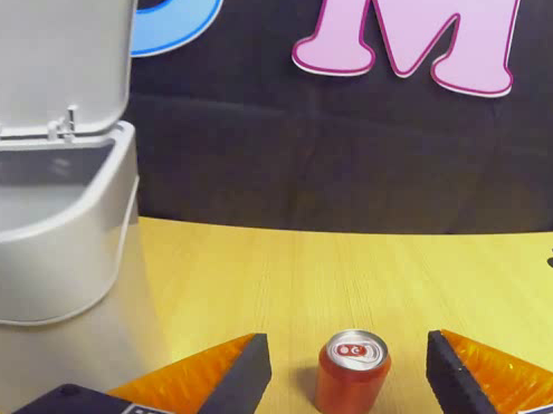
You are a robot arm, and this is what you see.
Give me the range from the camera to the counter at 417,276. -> 556 mm
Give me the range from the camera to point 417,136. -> 543 mm
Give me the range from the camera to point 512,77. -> 460 mm
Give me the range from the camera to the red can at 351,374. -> 255 mm
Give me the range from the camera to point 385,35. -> 443 mm
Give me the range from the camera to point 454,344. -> 122 mm
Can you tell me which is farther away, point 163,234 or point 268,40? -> point 163,234
